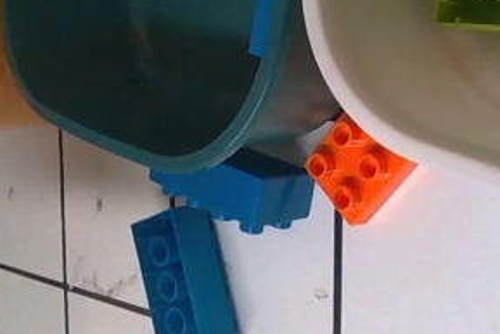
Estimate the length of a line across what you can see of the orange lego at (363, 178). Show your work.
True size ≈ 3.3 cm
Edges: (320, 145), (389, 198)
Apparent size = √((389 - 320)² + (198 - 145)²) = 87 px
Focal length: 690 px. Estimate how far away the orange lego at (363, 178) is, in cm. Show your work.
Distance = focal length × true size / apparent size = 690 × 3.3 / 87 = 26.2 cm
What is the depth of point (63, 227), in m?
0.397
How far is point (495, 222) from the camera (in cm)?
22.0
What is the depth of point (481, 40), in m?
0.216
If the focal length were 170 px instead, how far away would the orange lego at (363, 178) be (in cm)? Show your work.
Distance = focal length × true size / apparent size = 170 × 3.3 / 87 = 6.4 cm
